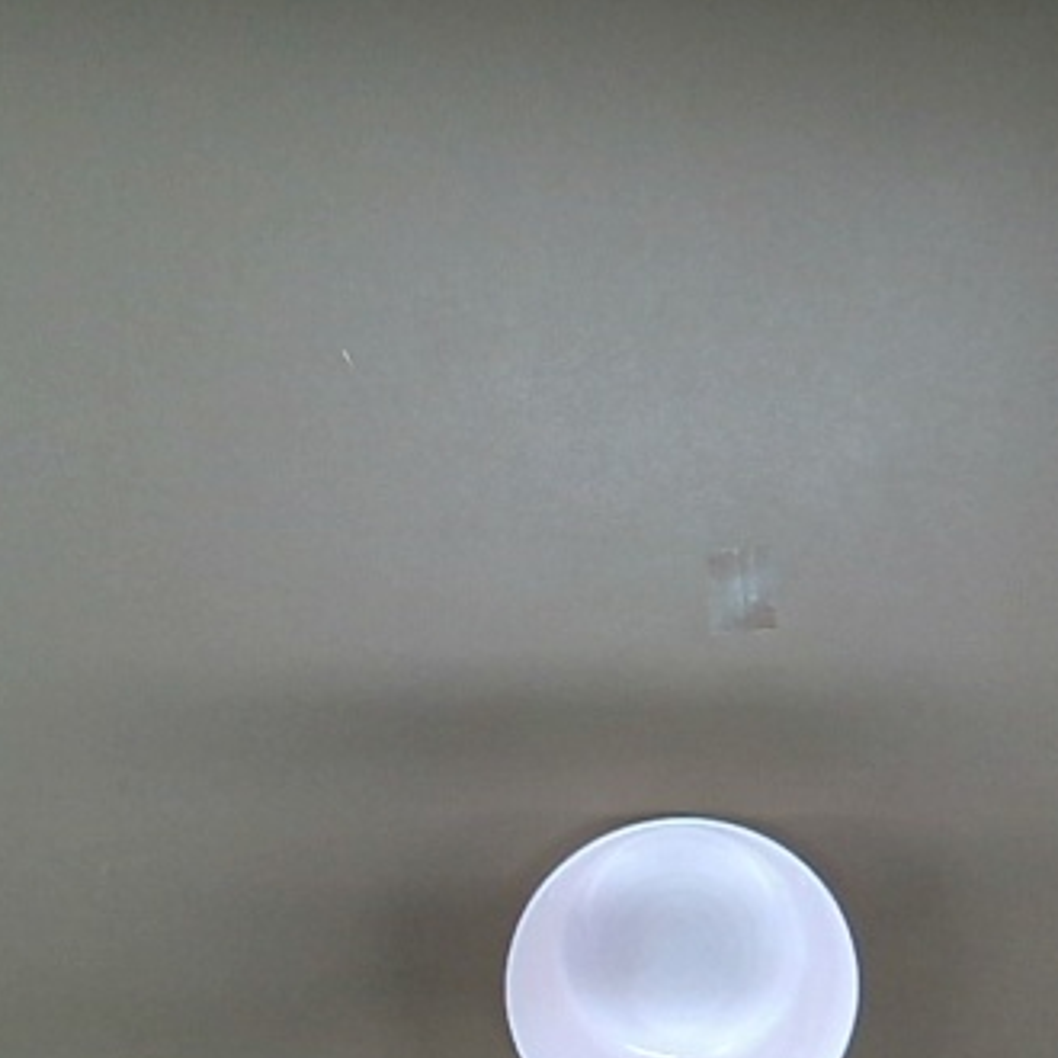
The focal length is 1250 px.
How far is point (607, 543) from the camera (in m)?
0.45
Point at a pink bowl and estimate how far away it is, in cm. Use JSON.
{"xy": [681, 985], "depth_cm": 46.5}
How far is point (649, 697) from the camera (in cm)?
45.3
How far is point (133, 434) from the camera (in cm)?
44.0
